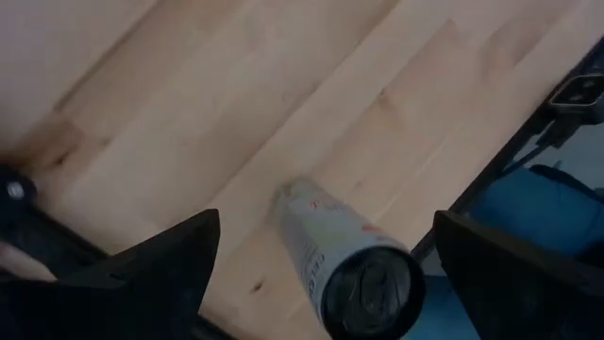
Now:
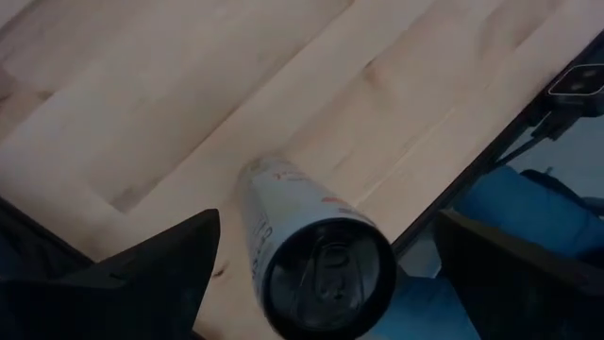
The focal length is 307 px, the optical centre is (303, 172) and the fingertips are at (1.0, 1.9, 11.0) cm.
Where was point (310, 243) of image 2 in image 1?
[356, 267]
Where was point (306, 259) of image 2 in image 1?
[354, 280]
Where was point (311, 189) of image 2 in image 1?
[349, 217]
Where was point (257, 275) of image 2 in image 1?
[314, 294]
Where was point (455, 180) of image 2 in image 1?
[466, 190]
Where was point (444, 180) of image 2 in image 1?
[456, 191]
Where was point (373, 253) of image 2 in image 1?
[405, 272]
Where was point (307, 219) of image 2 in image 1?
[352, 247]
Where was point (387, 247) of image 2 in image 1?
[416, 267]
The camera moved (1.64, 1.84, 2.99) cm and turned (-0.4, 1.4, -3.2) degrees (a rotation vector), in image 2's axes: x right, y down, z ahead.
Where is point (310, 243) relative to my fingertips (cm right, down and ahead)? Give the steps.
Same point in image 1: (356, 267)
Lens distortion: small
Corrected for the turn = (356, 267) rotated by (0.4, -1.4, 3.2) degrees = (343, 267)
Shift in x = 343 − 310 = 33 px
Pixels from centre = 343 − 303 = 40 px
Depth = (focal length × move right − pixels from centre × move ahead) ÷ shift = (307 × 1.64 − 40 × 2.99) ÷ 33 = (503.48 − 119.6) ÷ 33 = 383.88 ÷ 33 = 11.6 cm
Right of the camera = (x − centre x) × depth ÷ focal length = (310 − 303) × 11.6 ÷ 307 = 0.3 cm
Down from the camera = (y − centre y) × depth ÷ focal length = (243 − 172) × 11.6 ÷ 307 = 2.7 cm
Offset = (right, down, depth) − fingertips = (0.3, 2.7, 11.6) − (1.0, 1.9, 11.0) = (-0.7, 0.8, 0.6) cm
Between the fingers? yes
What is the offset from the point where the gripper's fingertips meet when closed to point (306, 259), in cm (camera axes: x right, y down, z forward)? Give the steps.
Same point in image 1: (354, 280)
Lens distortion: small
Corrected for the turn = (354, 280) rotated by (0.4, -1.4, 3.2) degrees = (340, 280)
Shift in x = 340 − 306 = 34 px
Pixels from centre = 340 − 303 = 37 px
Depth = (focal length × move right − pixels from centre × move ahead) ÷ shift = (307 × 1.64 − 37 × 2.99) ÷ 34 = (503.48 − 110.63) ÷ 34 = 392.85 ÷ 34 = 11.6 cm
Right of the camera = (x − centre x) × depth ÷ focal length = (306 − 303) × 11.6 ÷ 307 = 0.1 cm
Down from the camera = (y − centre y) × depth ÷ focal length = (259 − 172) × 11.6 ÷ 307 = 3.3 cm
Offset = (right, down, depth) − fingertips = (0.1, 3.3, 11.6) − (1.0, 1.9, 11.0) = (-0.9, 1.4, 0.6) cm
Between the fingers? maybe
